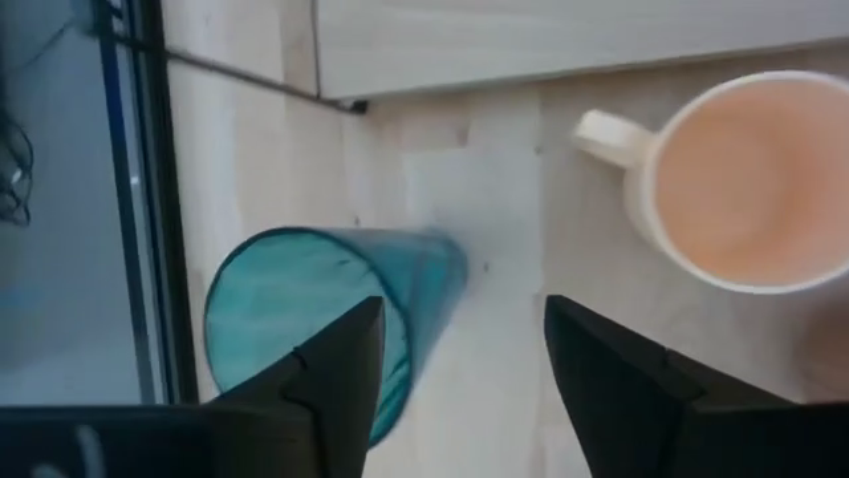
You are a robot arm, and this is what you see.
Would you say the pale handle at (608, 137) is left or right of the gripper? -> Right.
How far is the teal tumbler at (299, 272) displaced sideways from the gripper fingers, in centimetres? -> Roughly 6.0 centimetres left.
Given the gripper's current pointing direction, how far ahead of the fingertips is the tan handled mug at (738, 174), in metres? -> About 0.121 metres.
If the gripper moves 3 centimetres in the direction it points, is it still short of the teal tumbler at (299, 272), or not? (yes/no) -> yes
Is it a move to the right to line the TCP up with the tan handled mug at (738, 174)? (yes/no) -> yes
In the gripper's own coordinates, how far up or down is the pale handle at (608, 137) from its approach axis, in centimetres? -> It's 3.5 centimetres up.
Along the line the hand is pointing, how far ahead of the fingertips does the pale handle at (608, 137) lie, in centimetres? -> Something like 9.9 centimetres.
